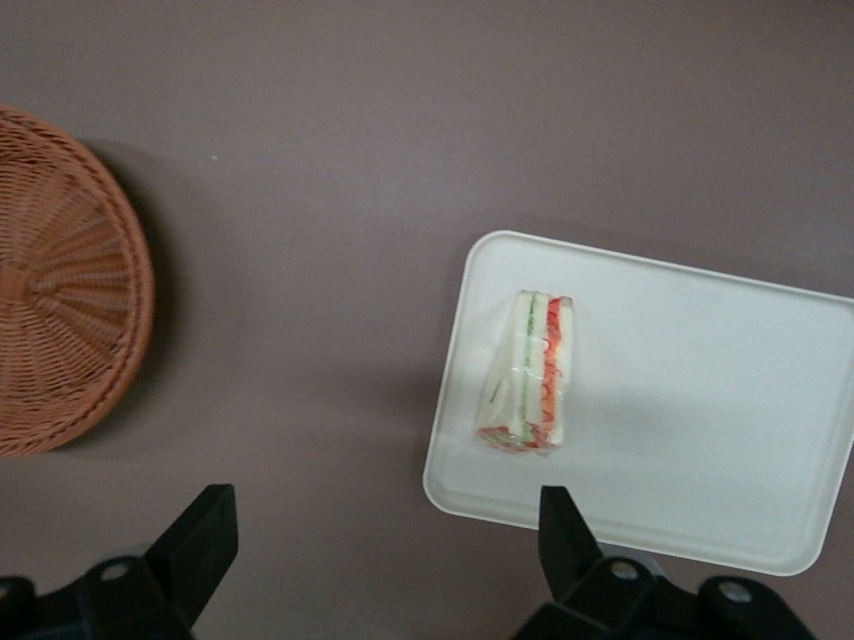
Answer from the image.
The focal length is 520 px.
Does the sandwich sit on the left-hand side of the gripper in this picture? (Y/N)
N.
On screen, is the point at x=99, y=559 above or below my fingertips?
Below.
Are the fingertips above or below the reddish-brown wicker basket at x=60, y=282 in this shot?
Below.
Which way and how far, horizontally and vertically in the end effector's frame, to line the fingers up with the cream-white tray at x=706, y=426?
0.269m to the right, then 0.091m down.
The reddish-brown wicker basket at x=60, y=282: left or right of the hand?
Left.
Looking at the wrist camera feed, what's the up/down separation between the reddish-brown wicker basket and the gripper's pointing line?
0.042m up.
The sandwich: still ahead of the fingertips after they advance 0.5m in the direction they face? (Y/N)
N.
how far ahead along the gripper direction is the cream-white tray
0.300m.
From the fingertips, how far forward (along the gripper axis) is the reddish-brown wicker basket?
0.310m.
